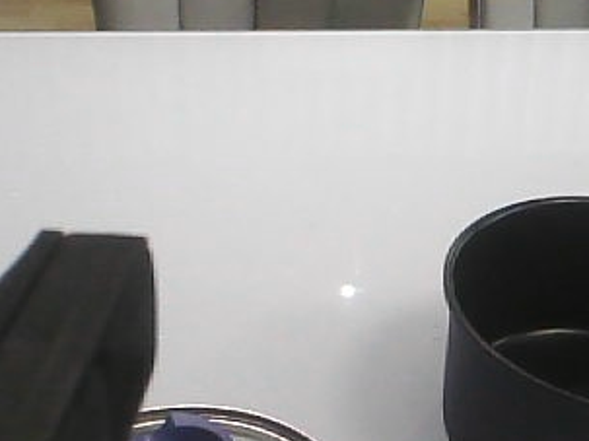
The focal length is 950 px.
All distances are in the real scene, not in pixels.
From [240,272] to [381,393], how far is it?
137 millimetres

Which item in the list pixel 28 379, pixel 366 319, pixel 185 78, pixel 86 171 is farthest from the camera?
pixel 185 78

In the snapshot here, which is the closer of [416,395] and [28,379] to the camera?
[28,379]

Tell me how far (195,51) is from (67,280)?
83.7 cm

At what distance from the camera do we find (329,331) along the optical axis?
55.5cm

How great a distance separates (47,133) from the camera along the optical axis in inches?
30.21

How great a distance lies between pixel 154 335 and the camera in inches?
4.52

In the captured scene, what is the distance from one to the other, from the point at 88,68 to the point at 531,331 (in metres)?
0.503

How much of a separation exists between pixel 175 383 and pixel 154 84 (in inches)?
15.34

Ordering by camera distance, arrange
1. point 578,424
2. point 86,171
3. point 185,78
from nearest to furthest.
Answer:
1. point 578,424
2. point 86,171
3. point 185,78

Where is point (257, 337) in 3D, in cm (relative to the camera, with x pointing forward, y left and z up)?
(55.3, 2.0, -6.4)

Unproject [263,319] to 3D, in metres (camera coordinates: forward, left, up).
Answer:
(0.567, 0.017, -0.056)

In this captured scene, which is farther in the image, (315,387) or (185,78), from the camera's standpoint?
(185,78)

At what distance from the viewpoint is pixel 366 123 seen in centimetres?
78.9

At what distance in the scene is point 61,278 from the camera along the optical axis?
0.102 metres

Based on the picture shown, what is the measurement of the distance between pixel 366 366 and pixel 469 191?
0.685 feet

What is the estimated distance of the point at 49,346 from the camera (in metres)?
0.093

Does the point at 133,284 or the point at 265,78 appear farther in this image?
the point at 265,78

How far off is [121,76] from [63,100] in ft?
0.215

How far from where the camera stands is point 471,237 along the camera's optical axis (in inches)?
18.84

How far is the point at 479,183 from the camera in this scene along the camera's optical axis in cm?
70.5

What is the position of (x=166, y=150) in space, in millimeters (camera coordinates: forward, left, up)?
(745, 98, 54)

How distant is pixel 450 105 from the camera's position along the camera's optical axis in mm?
820
